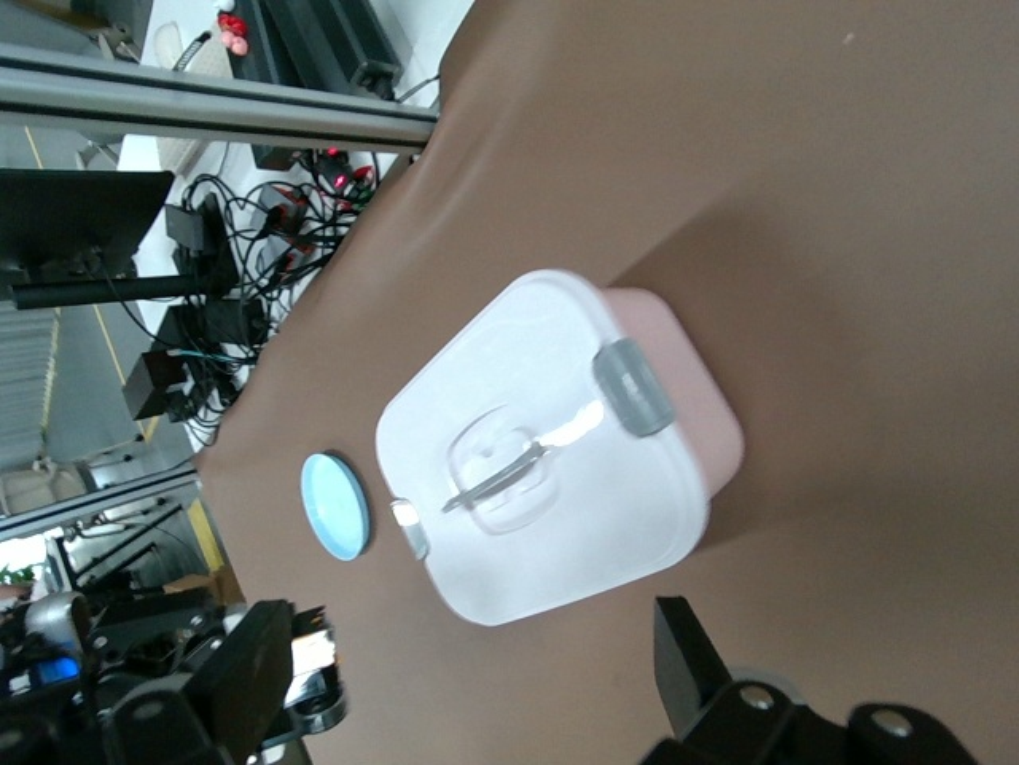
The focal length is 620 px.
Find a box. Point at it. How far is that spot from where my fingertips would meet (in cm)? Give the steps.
Where the fingertips would meet: at (472, 609), depth ≈ 16.4 cm
Box: at (556, 478), depth ≈ 48.0 cm
Ahead = object depth − fingertip depth = 48.0 − 16.4 = 31.6 cm
Right of the fingertips ≈ 4.4 cm
Down from the fingertips ≈ 1.3 cm
Distance = √(ahead² + right² + down²) = √(31.6² + 4.4² + 1.3²) = 31.9 cm
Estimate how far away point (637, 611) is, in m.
0.644
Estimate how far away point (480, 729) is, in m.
0.893
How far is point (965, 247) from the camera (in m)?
0.398
